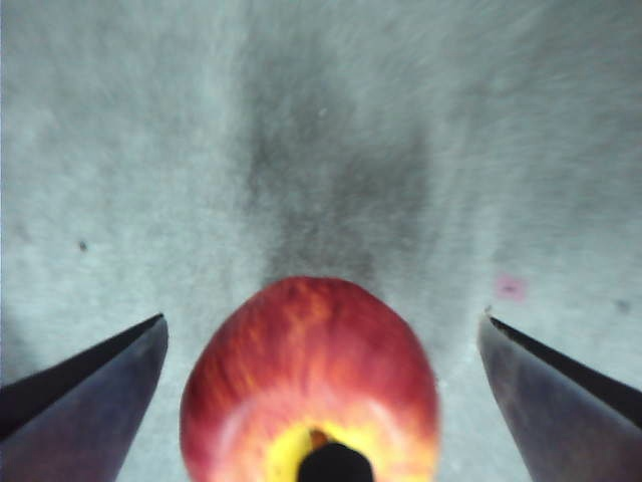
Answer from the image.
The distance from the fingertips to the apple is 3.1 centimetres.
